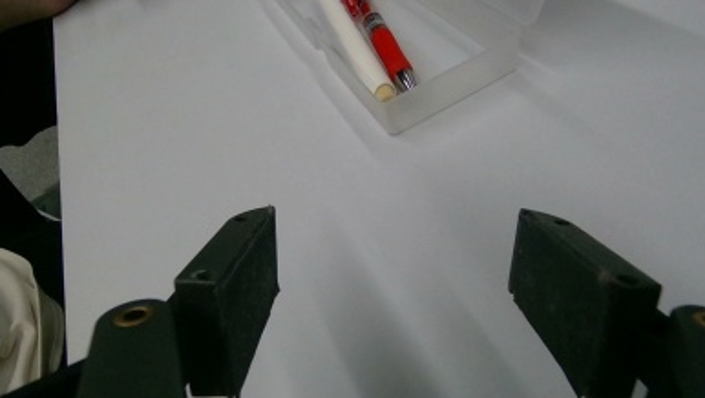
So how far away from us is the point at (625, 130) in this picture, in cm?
15 centimeters
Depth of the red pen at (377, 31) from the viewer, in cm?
21 centimeters
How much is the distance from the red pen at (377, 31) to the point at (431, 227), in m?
0.12 meters
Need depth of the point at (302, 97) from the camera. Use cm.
21 centimeters
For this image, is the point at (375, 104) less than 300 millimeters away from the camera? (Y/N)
Y
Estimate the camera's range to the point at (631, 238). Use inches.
5 inches
